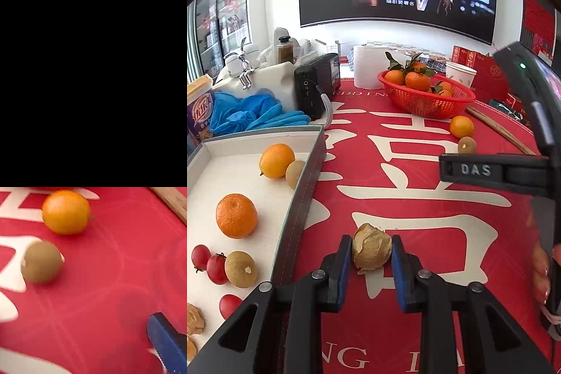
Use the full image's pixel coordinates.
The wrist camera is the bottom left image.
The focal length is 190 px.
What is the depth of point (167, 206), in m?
0.17
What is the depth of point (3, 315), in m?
0.12
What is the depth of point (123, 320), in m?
0.11
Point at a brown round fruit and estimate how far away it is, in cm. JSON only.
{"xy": [42, 262], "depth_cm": 11.3}
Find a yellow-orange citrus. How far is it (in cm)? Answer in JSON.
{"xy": [66, 212], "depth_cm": 12.7}
